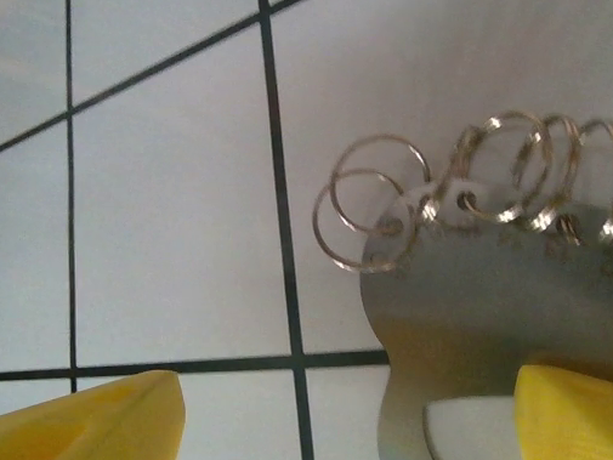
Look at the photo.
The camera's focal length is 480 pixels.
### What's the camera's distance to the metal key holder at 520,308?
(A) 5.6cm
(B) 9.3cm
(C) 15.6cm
(B)

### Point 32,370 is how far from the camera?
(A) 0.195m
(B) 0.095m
(A)

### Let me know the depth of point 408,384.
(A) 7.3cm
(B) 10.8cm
(B)

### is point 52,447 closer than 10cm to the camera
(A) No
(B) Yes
(B)

